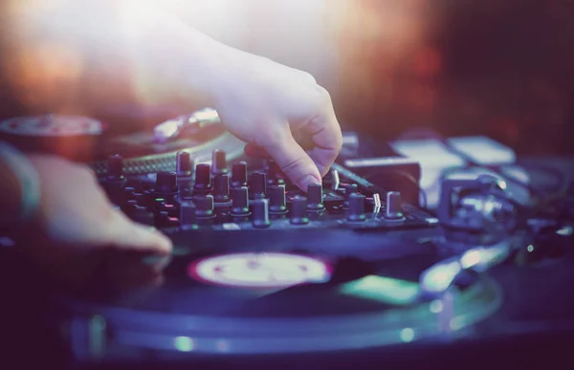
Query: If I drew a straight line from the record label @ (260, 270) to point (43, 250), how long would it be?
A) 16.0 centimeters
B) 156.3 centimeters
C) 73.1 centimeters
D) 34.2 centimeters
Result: A
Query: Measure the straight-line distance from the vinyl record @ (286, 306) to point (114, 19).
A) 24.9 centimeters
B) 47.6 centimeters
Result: B
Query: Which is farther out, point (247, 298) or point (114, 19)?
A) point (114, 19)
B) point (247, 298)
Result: A
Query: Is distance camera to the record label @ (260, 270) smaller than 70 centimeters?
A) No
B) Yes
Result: A
